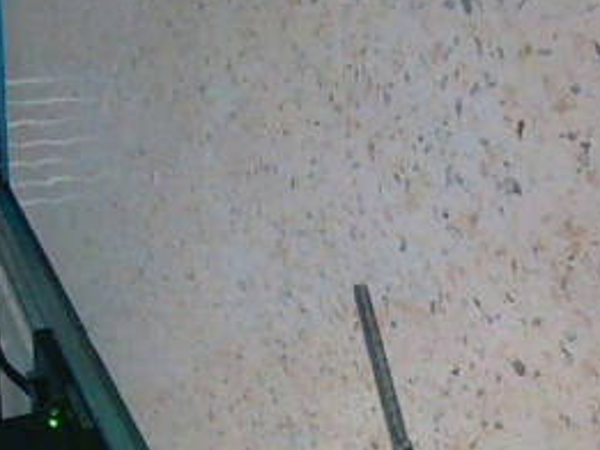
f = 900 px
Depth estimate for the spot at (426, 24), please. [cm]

19.2

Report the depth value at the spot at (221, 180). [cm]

31.4

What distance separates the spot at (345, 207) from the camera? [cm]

23.6

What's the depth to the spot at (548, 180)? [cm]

16.2

